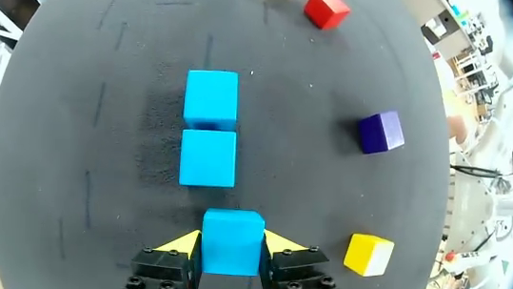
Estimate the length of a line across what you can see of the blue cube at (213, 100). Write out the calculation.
Real span ≈ 3.0 cm
Opposite edges: (185, 100), (237, 100)
Span in the image = 237 - 185 = 52 px
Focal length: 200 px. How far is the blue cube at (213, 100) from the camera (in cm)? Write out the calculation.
Distance = focal length × real span / span in the image = 200 × 3.0 / 52 = 11.5 cm
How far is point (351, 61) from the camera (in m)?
0.158
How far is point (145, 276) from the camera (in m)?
0.063
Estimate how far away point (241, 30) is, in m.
0.148
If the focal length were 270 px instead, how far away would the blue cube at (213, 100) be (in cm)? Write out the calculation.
Distance = focal length × real span / span in the image = 270 × 3.0 / 52 = 15.6 cm
